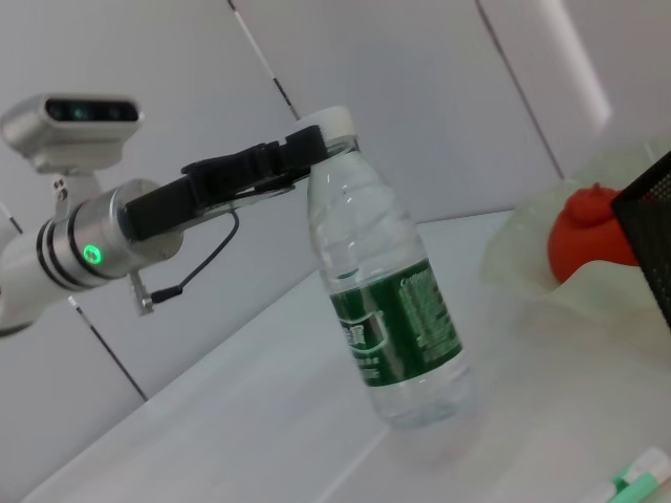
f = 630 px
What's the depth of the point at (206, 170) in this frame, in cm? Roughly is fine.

32 centimetres

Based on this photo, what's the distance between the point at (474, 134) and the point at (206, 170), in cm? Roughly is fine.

44 centimetres

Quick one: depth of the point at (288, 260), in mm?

971 millimetres

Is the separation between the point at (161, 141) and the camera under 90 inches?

yes

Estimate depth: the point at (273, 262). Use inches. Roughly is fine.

38 inches

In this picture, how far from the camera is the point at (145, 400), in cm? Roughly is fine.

89 centimetres

